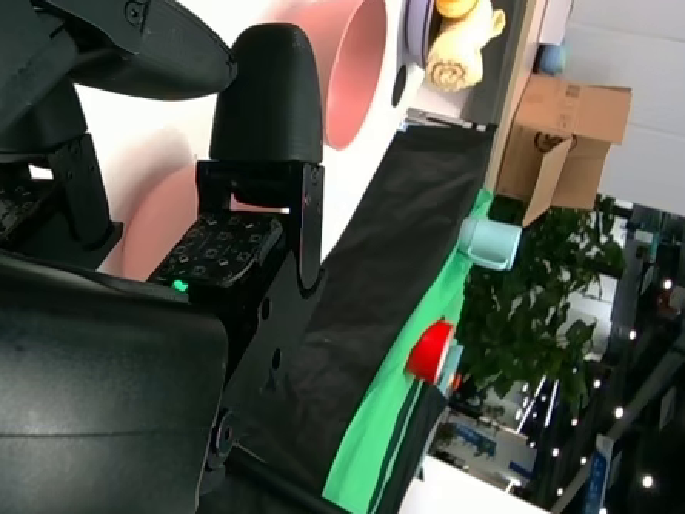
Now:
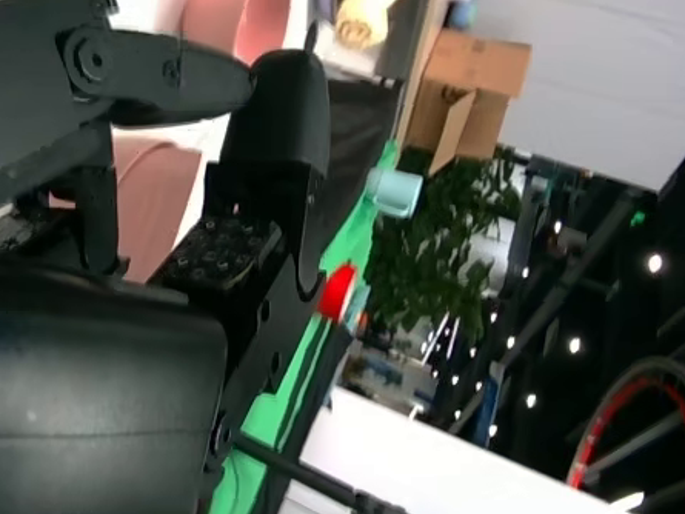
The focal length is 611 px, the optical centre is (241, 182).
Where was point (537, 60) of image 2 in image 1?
[639, 105]
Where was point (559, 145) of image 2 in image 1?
[668, 195]
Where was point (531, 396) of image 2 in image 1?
[647, 476]
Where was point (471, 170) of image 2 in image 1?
[567, 222]
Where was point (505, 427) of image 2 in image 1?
[618, 510]
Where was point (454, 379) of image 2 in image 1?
[555, 451]
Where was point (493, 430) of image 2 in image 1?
[603, 513]
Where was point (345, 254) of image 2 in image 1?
[439, 310]
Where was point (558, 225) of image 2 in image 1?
[667, 284]
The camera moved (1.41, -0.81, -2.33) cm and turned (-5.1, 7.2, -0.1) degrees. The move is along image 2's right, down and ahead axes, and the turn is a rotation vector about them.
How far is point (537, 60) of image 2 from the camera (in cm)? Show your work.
In image 1: (639, 105)
Lens distortion: small
Corrected for the turn = (639, 105) rotated by (5.1, -7.2, 0.1) degrees = (542, 57)
Shift in x = 542 - 537 = 5 px, too small to triangulate
Depth by eye ~ 208.7 cm
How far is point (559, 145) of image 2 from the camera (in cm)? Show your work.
In image 1: (668, 195)
Lens distortion: too large to triangulate
Depth by eye ~ 227.4 cm
